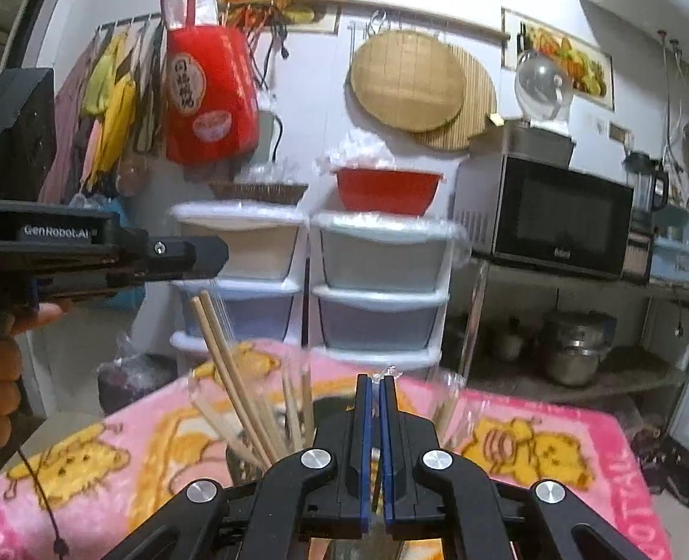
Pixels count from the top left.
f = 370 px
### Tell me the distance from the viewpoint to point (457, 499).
That's 6.3 cm.

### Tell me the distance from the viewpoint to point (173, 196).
That's 106.5 cm.

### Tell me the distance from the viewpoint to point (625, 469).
That's 37.0 cm.

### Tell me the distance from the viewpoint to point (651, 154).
That's 114.9 cm.

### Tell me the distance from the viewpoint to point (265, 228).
That's 81.9 cm.

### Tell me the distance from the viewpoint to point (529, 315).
That's 122.4 cm.

